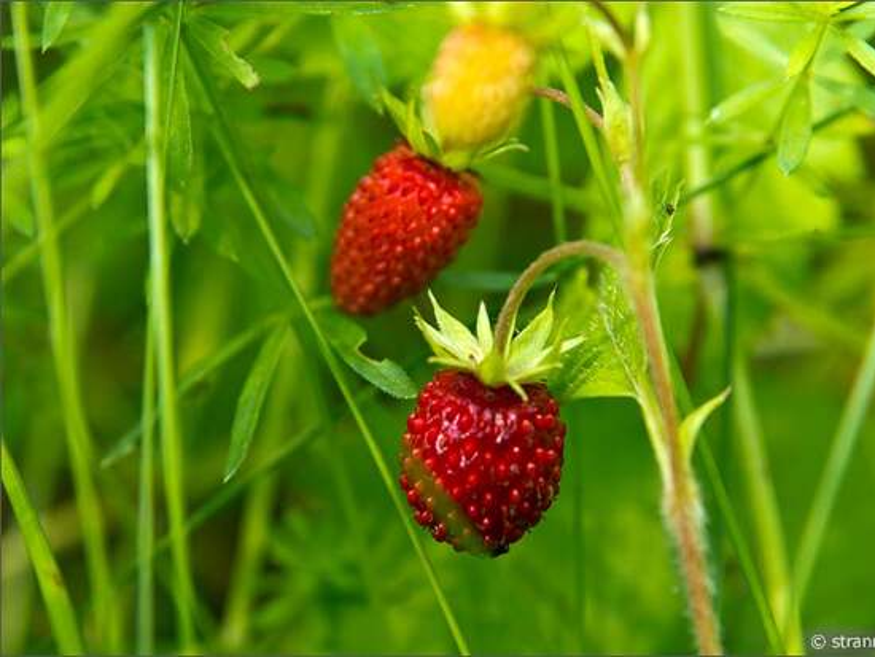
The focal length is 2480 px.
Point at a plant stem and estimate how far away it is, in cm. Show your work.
Pixel: (167, 339)
Opposite edges: (148, 24), (186, 649)
Span in pixels = √((186 - 148)² + (649 - 24)²) = 626 px
Real span ≈ 5.5 cm
Depth = focal length · real span / span in pixels = 2480 · 5.5 / 626 = 21.8 cm
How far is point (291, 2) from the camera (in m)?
0.252
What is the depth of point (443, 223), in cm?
26.3
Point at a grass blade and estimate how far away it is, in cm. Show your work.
Pixel: (64, 347)
Opposite edges: (16, 3), (112, 648)
Span in pixels = √((112 - 16)² + (648 - 3)²) = 652 px
Real span ≈ 6.0 cm
Depth = focal length · real span / span in pixels = 2480 · 6.0 / 652 = 22.8 cm
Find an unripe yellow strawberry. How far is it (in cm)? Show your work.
Pixel: (478, 86)
Opposite edges: (449, 150), (503, 29)
Span in pixels = √((503 - 449)² + (150 - 29)²) = 133 px
Real span ≈ 1.1 cm
Depth = focal length · real span / span in pixels = 2480 · 1.1 / 133 = 20.5 cm
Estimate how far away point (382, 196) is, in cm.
26.4
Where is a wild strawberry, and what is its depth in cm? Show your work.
Pixel: (484, 435)
Opposite edges: (471, 549), (484, 307)
Span in pixels = √((484 - 471)² + (549 - 307)²) = 242 px
Real span ≈ 2.3 cm
Depth = focal length · real span / span in pixels = 2480 · 2.3 / 242 = 23.6 cm
